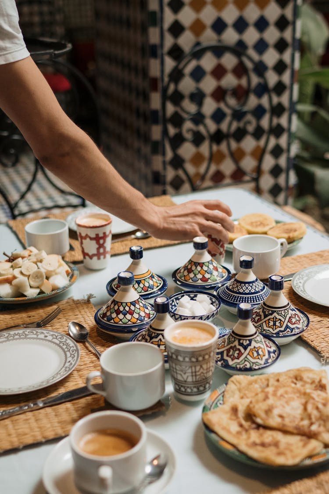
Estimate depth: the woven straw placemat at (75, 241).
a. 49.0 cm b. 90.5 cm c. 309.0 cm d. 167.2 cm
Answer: d
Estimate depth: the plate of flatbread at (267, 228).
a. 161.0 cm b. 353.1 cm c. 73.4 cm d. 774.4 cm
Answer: a
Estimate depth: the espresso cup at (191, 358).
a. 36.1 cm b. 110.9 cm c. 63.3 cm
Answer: b
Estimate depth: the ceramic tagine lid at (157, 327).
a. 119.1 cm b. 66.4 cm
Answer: a
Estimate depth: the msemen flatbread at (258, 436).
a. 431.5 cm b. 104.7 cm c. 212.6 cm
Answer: b
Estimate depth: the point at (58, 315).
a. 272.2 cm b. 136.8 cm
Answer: b
